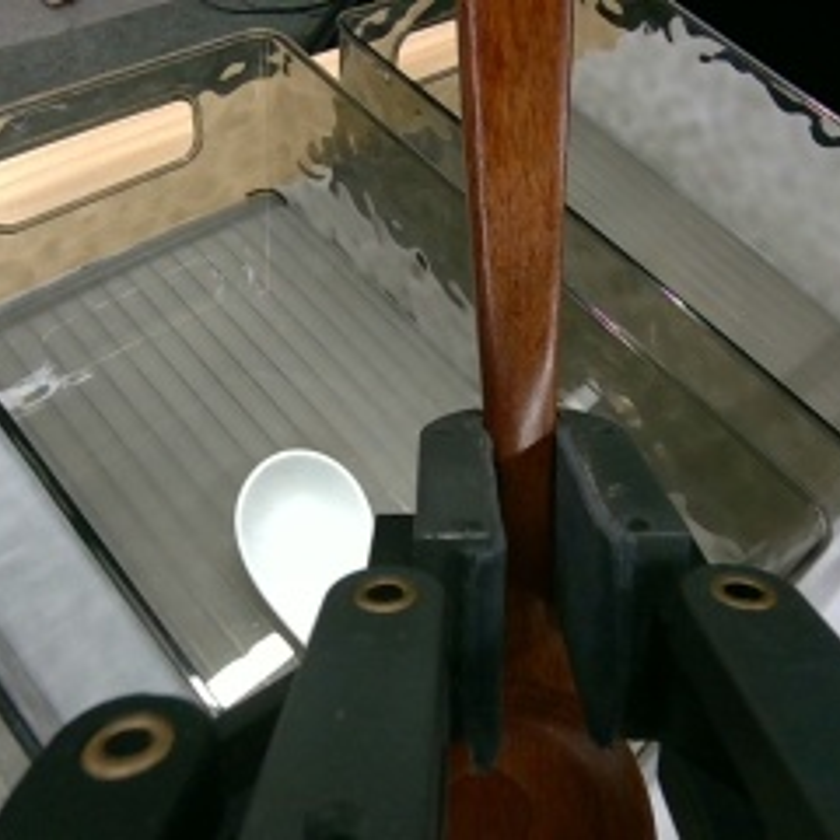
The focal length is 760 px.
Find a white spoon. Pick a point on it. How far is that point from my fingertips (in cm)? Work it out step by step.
Where the fingertips would meet: at (519, 470), depth ≈ 11.4 cm
White spoon: at (302, 512), depth ≈ 24.0 cm
Ahead = object depth - fingertip depth = 24.0 - 11.4 = 12.6 cm
Right of the fingertips ≈ -5.8 cm
Down from the fingertips ≈ 2.2 cm
Straight-line distance = √(ahead² + right² + down²) = √(12.6² + (-5.8)² + 2.2²) = 14.0 cm
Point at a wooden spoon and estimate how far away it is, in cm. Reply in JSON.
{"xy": [561, 789], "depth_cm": 8.8}
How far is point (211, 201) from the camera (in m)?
0.326
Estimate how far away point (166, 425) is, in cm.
27.0
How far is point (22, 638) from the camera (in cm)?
22.5
